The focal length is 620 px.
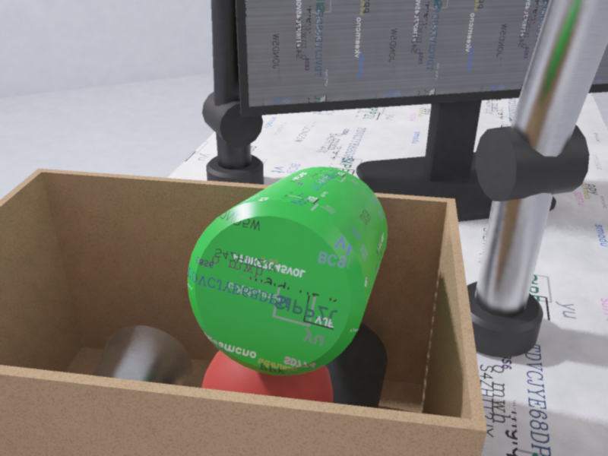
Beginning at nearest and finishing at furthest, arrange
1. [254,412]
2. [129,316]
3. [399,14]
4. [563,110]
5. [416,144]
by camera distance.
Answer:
1. [254,412]
2. [563,110]
3. [129,316]
4. [399,14]
5. [416,144]

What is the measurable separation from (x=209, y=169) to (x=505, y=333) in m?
0.418

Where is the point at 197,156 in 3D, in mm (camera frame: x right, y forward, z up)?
(-153, 886, 103)

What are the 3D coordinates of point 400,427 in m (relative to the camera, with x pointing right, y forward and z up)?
(0.039, 0.253, -0.082)

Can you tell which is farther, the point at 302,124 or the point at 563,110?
the point at 302,124

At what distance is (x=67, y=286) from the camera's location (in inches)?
19.65

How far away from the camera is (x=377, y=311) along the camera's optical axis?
468 millimetres

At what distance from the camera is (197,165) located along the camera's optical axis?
2.820 feet

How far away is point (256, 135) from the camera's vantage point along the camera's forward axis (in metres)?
0.747

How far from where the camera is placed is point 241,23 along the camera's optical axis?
64.0 cm

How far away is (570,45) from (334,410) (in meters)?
0.282

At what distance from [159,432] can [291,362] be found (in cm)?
6.6

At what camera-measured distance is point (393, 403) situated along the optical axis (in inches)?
18.91

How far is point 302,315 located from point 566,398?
313 mm

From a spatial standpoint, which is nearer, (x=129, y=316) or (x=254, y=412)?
(x=254, y=412)

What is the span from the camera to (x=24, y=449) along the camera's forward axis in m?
0.297

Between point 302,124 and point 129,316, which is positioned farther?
point 302,124

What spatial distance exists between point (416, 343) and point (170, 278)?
19.7 centimetres

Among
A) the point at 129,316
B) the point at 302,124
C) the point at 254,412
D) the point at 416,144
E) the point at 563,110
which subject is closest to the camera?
the point at 254,412

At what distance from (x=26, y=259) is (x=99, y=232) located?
0.055m

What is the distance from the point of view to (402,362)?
490 millimetres

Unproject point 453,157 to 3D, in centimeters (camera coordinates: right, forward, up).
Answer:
(19.1, 78.9, 9.0)

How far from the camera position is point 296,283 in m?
0.276
